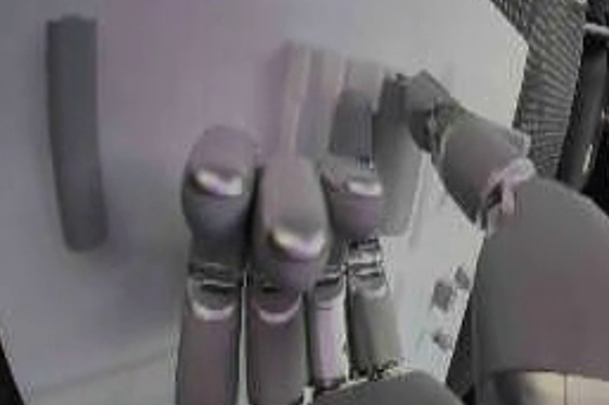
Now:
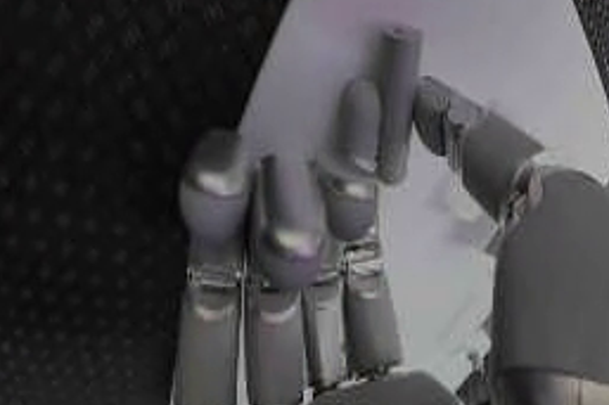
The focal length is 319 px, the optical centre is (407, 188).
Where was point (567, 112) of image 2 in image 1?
[419, 16]
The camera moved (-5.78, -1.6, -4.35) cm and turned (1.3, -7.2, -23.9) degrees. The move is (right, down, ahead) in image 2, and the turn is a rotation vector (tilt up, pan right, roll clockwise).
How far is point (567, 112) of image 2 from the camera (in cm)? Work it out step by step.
Match in image 1: (419, 16)
Lens distortion: too large to triangulate
Estimated depth: about 21.1 cm
